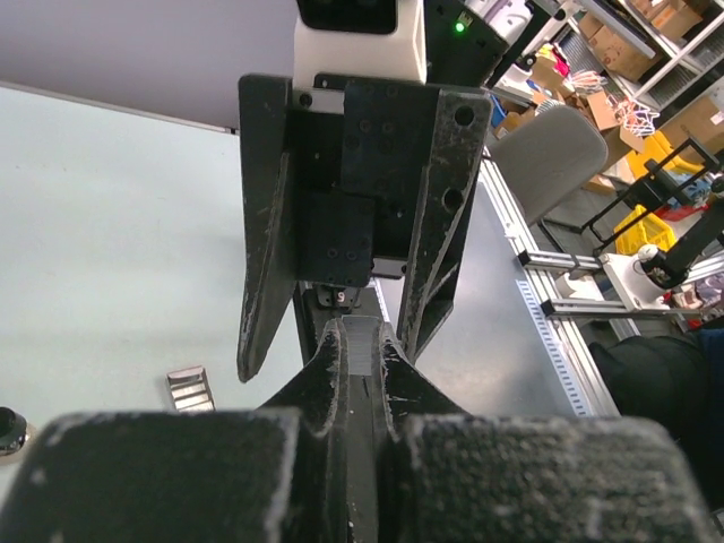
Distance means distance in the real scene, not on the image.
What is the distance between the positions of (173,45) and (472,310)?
2.157ft

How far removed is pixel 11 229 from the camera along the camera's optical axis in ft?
1.671

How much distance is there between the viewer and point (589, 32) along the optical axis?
4411 mm

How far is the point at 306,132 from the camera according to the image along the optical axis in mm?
204

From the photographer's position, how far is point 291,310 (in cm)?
63.0

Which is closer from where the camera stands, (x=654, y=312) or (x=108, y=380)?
(x=108, y=380)

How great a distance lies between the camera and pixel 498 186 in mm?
1124

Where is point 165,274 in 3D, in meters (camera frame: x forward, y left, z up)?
(0.567, 0.258, 0.001)

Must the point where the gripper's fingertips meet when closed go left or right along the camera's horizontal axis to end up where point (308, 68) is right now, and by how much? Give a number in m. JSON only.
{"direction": "left", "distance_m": 0.023}

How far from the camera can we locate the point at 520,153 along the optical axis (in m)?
1.862

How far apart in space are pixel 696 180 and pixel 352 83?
3.206m

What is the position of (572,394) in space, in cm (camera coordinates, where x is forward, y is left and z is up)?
(81.3, -38.4, -22.1)

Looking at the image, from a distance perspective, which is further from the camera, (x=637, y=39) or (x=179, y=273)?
(x=637, y=39)

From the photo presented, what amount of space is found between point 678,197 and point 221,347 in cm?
305.0

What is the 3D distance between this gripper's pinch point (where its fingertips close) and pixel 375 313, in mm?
545

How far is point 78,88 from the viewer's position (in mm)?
688

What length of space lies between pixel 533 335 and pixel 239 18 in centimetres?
74.7

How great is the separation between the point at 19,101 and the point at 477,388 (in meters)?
0.792

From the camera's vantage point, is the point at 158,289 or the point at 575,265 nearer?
the point at 158,289

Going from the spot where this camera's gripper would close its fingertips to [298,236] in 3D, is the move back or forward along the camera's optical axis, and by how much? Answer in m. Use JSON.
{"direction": "forward", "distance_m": 0.074}

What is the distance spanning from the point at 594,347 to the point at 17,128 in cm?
108.5

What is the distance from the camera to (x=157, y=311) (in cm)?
53.5

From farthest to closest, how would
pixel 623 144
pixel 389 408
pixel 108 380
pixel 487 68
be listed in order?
pixel 623 144
pixel 108 380
pixel 487 68
pixel 389 408

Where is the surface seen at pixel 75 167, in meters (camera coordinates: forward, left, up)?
(0.590, 0.392, 0.144)

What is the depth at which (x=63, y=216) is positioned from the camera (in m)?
0.546

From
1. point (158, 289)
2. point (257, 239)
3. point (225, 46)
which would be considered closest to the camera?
point (257, 239)

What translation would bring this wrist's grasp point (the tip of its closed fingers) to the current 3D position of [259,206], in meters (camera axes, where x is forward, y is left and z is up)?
(0.037, 0.043, 0.046)
